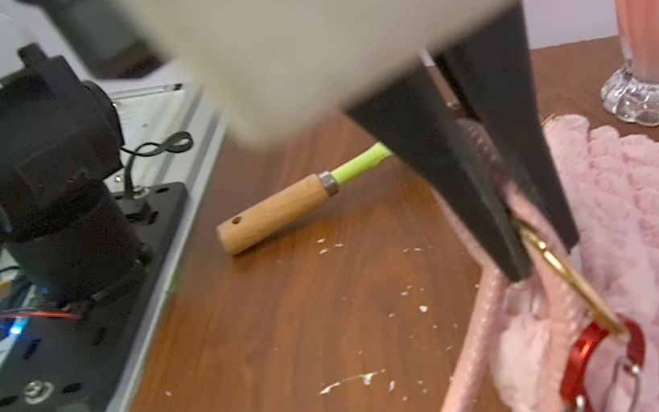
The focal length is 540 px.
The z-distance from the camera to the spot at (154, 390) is 14.9 in.
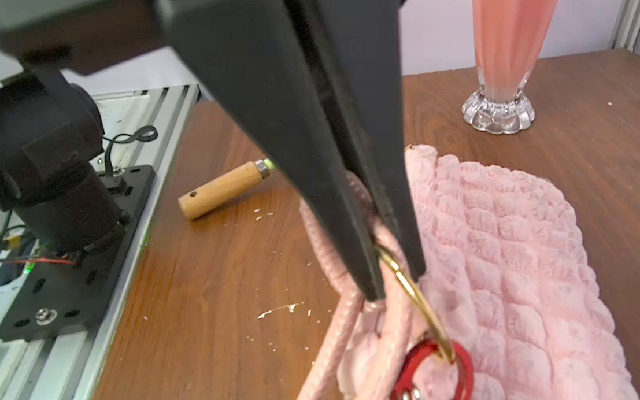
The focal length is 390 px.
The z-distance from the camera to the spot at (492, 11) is 15.8 in.
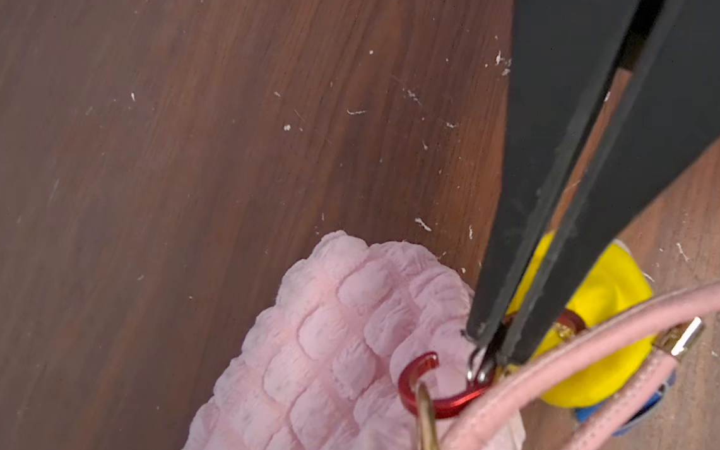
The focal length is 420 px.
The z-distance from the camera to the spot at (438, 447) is 3.6 in.
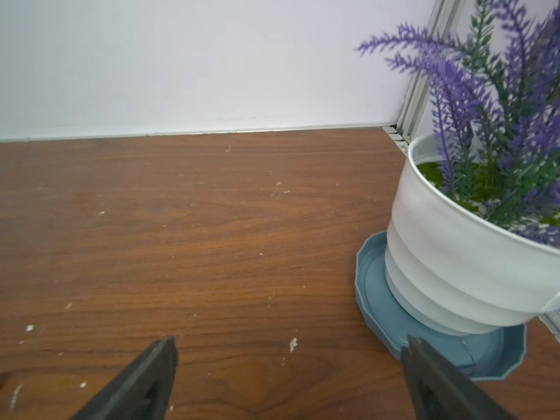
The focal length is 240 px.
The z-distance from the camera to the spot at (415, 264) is 7.3 in.
